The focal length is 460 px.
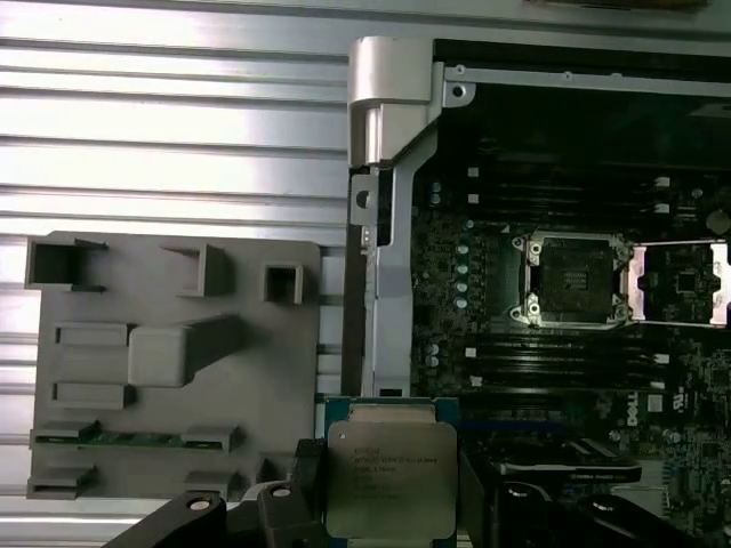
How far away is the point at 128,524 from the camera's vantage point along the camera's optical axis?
358 millimetres

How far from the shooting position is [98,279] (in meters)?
0.356

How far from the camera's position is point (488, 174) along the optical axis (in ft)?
1.151

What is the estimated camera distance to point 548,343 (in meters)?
0.353

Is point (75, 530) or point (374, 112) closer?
point (374, 112)

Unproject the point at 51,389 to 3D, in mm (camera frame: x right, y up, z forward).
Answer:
(-236, -84, 340)

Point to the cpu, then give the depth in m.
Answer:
(390,478), 0.147 m

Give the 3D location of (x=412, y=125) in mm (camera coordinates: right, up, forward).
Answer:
(23, 70, 205)

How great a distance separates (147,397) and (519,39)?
0.426m

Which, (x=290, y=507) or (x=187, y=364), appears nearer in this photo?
(x=290, y=507)

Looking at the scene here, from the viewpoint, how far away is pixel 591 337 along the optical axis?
0.354 m

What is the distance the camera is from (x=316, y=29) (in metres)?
0.376

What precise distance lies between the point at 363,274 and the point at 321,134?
4.84 inches

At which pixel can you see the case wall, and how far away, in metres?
[383, 171], 0.217 metres

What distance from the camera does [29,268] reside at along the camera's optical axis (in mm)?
316

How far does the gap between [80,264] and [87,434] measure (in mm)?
131

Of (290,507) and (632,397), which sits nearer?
(290,507)

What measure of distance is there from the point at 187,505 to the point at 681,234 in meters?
0.401

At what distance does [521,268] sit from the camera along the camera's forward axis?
35.3 cm
